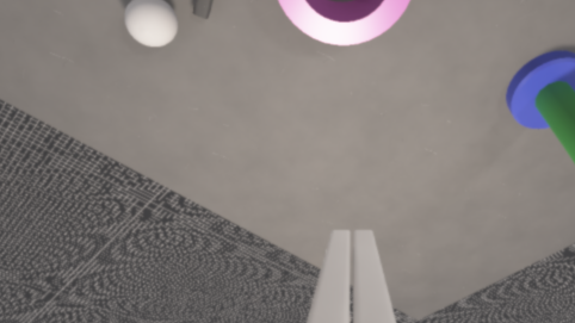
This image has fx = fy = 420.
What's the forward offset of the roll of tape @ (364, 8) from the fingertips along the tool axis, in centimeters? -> Close to 30.5 cm.
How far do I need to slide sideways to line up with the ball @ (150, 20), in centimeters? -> 17.1 cm to the left or so.
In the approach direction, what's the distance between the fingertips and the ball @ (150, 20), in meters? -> Roughly 0.281 m.
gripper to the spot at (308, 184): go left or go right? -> For the spot at (308, 184), it's left.
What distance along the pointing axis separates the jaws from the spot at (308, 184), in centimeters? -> Still 33.8 cm.
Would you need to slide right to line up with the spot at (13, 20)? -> No
